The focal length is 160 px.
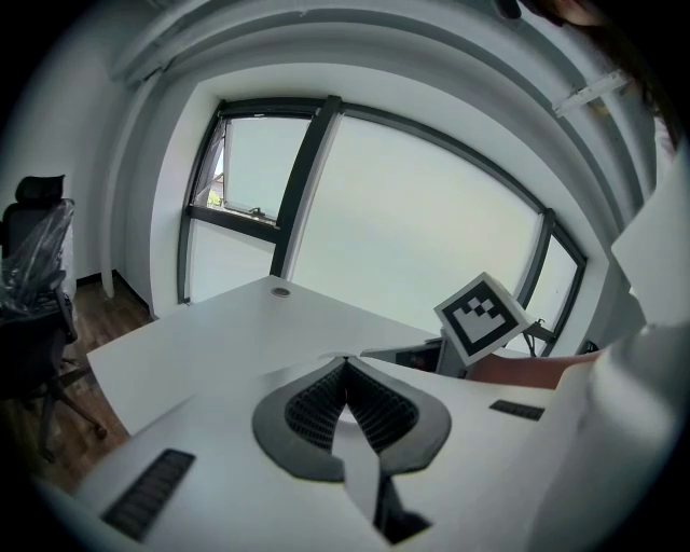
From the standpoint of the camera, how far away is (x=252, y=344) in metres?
0.266

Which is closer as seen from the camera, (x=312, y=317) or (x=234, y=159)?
(x=312, y=317)

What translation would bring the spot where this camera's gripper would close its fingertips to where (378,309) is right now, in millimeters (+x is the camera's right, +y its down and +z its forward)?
(195, 152, 846)

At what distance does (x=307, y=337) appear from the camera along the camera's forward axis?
0.342 m

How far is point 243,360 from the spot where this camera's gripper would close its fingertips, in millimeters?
226

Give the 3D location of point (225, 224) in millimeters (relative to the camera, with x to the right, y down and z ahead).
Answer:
(-754, -324, 872)

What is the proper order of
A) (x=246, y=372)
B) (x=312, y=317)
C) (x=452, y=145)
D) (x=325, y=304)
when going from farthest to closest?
(x=452, y=145), (x=325, y=304), (x=312, y=317), (x=246, y=372)

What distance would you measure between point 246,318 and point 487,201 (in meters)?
1.313

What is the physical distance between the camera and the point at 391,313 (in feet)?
3.131

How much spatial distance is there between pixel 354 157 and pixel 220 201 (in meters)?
1.175

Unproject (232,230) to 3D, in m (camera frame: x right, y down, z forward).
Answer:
(-0.699, -0.284, 0.874)

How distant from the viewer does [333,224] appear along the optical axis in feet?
2.888

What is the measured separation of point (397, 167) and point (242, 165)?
43.95 inches

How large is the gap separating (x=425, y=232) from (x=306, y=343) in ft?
2.744

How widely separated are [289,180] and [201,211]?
0.723 meters

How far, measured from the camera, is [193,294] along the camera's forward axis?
3.582ft

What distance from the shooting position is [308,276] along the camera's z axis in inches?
37.67

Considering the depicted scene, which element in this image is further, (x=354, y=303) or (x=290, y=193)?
(x=354, y=303)

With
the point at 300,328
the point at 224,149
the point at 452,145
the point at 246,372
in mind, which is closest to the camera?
the point at 246,372

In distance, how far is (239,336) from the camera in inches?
10.57

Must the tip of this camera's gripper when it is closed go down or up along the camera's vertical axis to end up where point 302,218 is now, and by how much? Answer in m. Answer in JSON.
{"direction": "up", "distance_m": 0.373}

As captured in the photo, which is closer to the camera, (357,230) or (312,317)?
(312,317)

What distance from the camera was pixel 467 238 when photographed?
0.826m

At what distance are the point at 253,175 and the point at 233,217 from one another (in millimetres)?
409

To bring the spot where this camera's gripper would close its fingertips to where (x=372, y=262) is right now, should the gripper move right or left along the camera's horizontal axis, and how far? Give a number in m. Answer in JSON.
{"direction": "right", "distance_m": 0.146}

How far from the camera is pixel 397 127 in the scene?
0.723 meters

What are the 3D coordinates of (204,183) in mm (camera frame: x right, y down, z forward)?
(-1076, -705, 913)
